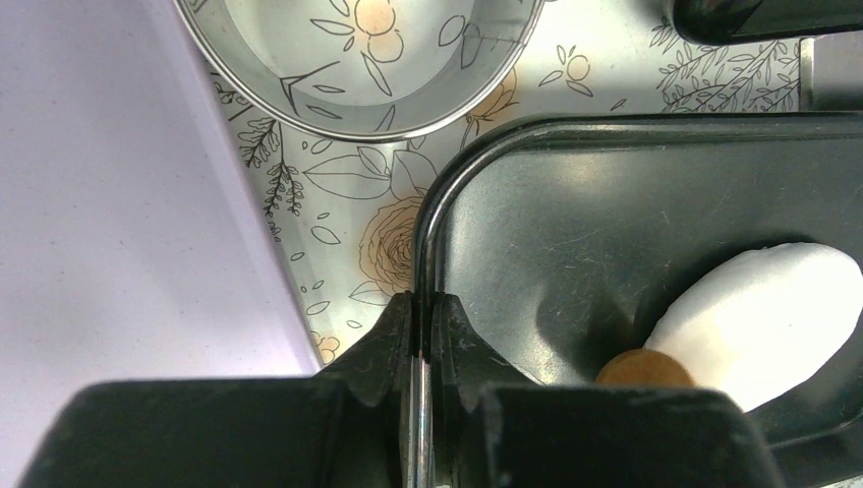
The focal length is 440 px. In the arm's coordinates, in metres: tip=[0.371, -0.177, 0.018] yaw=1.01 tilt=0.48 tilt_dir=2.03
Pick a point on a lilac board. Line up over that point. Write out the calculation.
Lilac board: pixel (102, 203)
Going straight down, the gripper lands at: (421, 291)
Offset right in the image ≈ -0.089 m
Offset up in the image ≈ 0.041 m
Image right, in the arm's axes = (cos(yaw), sin(yaw)) = (cos(1.01), sin(1.01)) = (0.532, 0.847)
Image up, in the arm's axes = (-sin(yaw), cos(yaw)) = (-0.847, 0.532)
Move = offset right * image right + offset up * image up = -0.089 * (0.532, 0.847) + 0.041 * (-0.847, 0.532) = (-0.082, -0.054) m
New position = tip + move = (0.371, -0.177) + (-0.082, -0.054) = (0.289, -0.231) m
Distance to move = sqrt((-0.082)^2 + (-0.054)^2) = 0.098 m
Lined up to begin with (within 0.02 m)? 0.098 >= 0.02, so no
